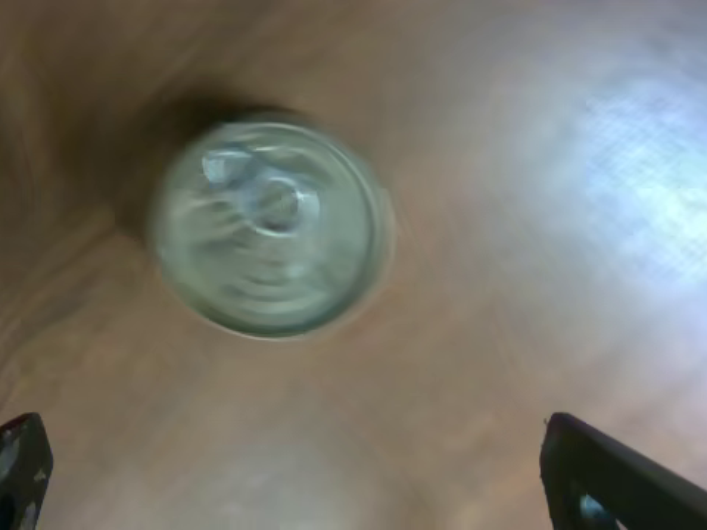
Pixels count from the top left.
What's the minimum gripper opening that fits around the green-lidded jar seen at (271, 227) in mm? approx. 75 millimeters
